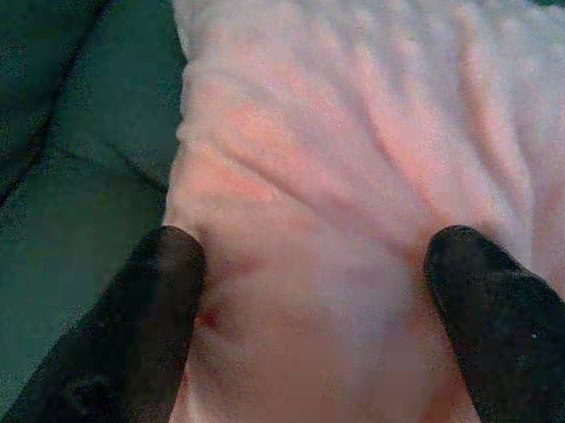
Is the spot at pixel <89, 82> further back in the scene than the spot at pixel <490, 10>?
Answer:
Yep
What depth would a depth sensor at the camera report for the spot at pixel <413, 72>? Roughly is fine.
Answer:
12cm
Looking at this photo, what's the depth of the spot at pixel <450, 59>? Roughly is fine.
Answer:
12cm
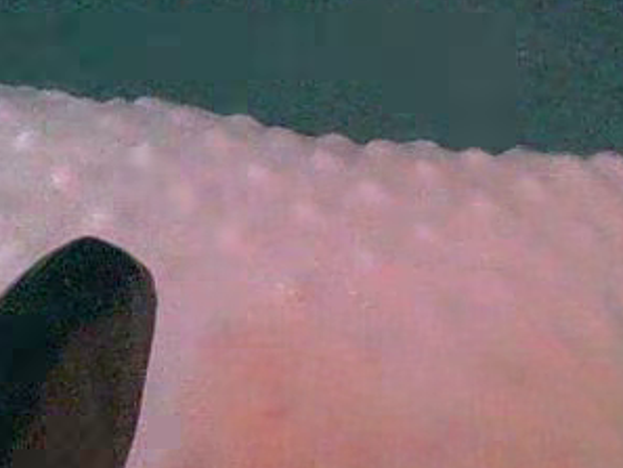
Is the spot at pixel <30, 315> further back in the scene than the spot at pixel <470, 383>?
Answer:
Nope
What depth would a depth sensor at the camera report for the spot at pixel <252, 166>? Roughly is fine.
Answer:
19cm
Looking at this photo, what's the depth of the spot at pixel <579, 292>? Roughly is fine.
Answer:
18cm
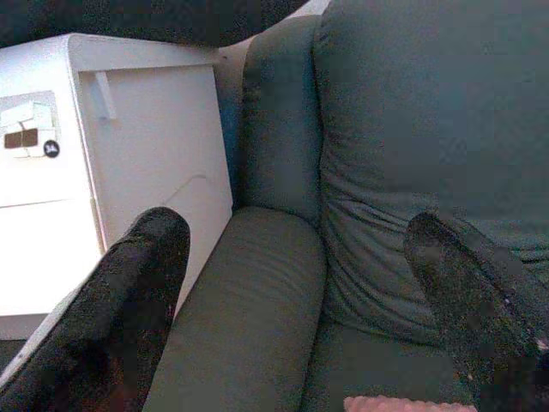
Is the spot at pixel <340, 103> further back in the scene than the spot at pixel <277, 148>?
Answer:
Nope
What depth would a depth sensor at the camera report for the spot at pixel <393, 375>? Roughly is fine.
Answer:
48cm
Looking at this photo, what's the depth of the spot at pixel <330, 292>? Roughly is fine.
Answer:
60cm
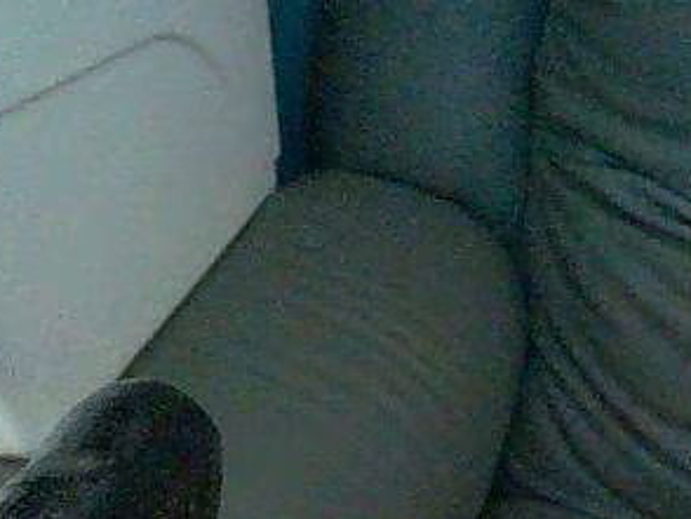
Is the spot at pixel <34, 482> further back in the scene than the spot at pixel <400, 391>?
Answer:
Nope
What depth would a depth sensor at the camera report for the spot at pixel <539, 299>? Roughly is fine.
Answer:
60cm
Looking at this photo, what's the depth of the spot at pixel <365, 10>? Roughly is fine.
Answer:
65cm
